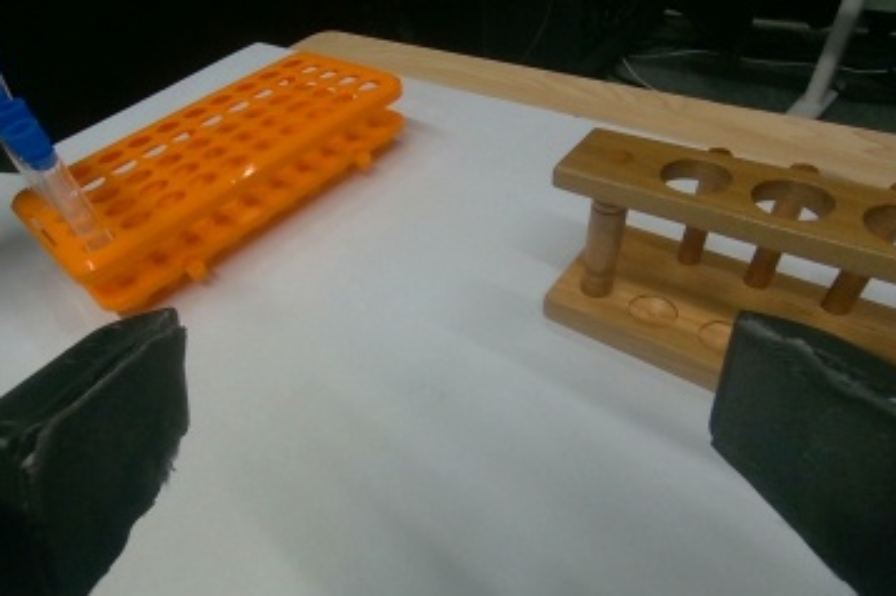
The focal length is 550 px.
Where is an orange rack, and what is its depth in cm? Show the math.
Position in the image: (188, 184)
Edge pixels: (61, 262), (398, 85)
Size in pixels = √((398 − 61)² + (262 − 85)²) = 381 px
Actual size ≈ 23.4 cm
Depth = focal length × actual size / size in pixels = 550 × 23.4 / 381 = 33.8 cm
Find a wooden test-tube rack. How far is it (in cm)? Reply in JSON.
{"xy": [651, 294], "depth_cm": 24.6}
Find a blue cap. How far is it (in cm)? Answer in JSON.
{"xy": [26, 138], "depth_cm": 24.0}
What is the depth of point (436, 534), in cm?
20.2
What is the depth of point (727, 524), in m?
0.19
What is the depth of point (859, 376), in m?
0.06
